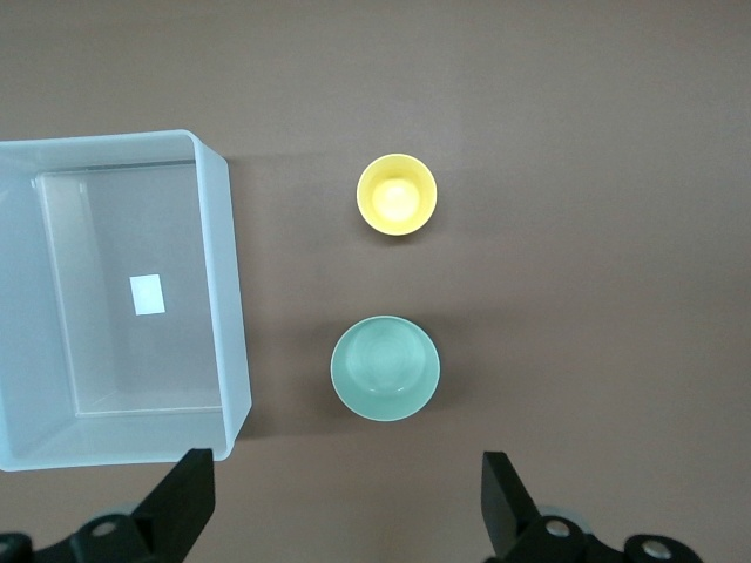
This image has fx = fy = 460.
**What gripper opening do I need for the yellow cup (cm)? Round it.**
8cm

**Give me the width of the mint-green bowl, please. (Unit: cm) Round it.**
12cm

